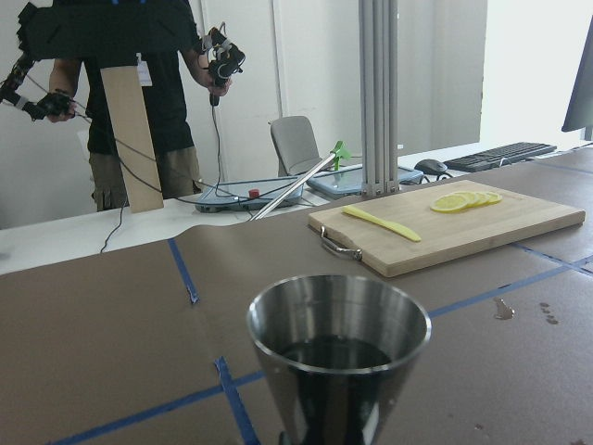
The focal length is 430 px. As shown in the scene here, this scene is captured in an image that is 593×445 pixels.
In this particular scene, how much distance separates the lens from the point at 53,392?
366 mm

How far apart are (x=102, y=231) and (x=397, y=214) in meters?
0.812

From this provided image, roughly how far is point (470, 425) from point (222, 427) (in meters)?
0.173

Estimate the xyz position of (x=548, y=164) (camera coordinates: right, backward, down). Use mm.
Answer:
(544, -932, -131)

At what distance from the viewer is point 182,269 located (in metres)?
0.587

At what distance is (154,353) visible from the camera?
40.6 cm

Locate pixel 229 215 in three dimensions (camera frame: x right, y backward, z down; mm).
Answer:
(-178, -1140, -25)

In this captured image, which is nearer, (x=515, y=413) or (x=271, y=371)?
(x=271, y=371)

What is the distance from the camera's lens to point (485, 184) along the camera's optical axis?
0.768 metres

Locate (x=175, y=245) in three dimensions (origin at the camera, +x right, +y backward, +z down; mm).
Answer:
(-189, -674, 32)

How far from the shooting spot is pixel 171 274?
57.4cm

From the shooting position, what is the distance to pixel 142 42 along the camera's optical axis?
44.95 inches

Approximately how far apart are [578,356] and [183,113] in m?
1.556

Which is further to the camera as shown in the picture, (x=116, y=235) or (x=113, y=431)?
(x=116, y=235)

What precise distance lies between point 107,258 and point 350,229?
0.366 m

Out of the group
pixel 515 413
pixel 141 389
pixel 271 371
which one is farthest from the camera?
pixel 141 389

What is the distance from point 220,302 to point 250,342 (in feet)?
0.300

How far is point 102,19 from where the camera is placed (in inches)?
43.17

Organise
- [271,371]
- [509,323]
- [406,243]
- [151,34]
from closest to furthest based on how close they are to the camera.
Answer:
[271,371], [509,323], [406,243], [151,34]

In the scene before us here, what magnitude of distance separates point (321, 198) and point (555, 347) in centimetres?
88.6

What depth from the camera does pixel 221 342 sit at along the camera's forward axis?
16.29 inches

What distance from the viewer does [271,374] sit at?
7.23 inches
